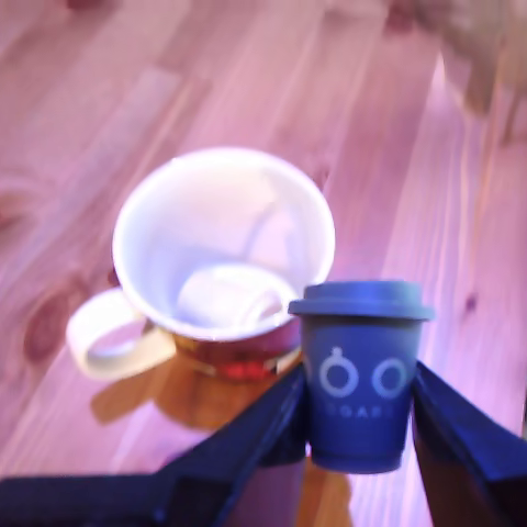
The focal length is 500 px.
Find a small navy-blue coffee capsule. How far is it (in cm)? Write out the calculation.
Position in the image: (361, 374)
Endpoints: (360, 282), (365, 474)
Span in pixels = √((365 − 360)² + (474 − 282)²) = 192 px
Real span ≈ 4.1 cm
Depth = focal length × real span ÷ span in pixels = 500 × 4.1 ÷ 192 = 10.7 cm
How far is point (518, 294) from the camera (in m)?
0.282
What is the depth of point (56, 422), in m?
0.227
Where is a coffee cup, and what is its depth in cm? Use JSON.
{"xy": [159, 192], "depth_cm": 19.7}
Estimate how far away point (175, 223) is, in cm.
21.3
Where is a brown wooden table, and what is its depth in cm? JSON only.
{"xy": [201, 76], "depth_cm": 34.4}
